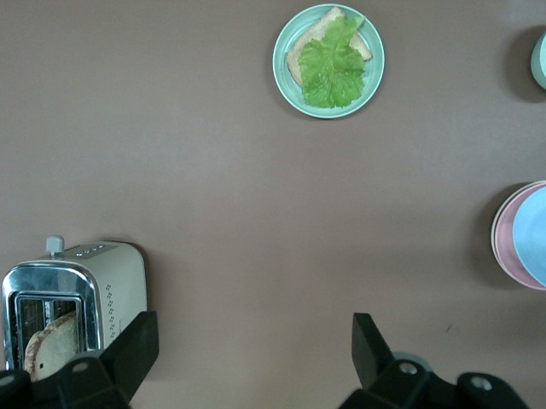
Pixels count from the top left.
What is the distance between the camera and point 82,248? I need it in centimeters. Approximately 60.2 centimeters
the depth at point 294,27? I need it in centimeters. Approximately 58.9 centimeters
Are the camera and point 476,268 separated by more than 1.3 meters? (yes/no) No
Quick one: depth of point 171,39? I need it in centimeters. Approximately 62.1 centimeters
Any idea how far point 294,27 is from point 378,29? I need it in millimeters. Approximately 155 millimeters
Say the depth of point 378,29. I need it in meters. Approximately 0.601 meters
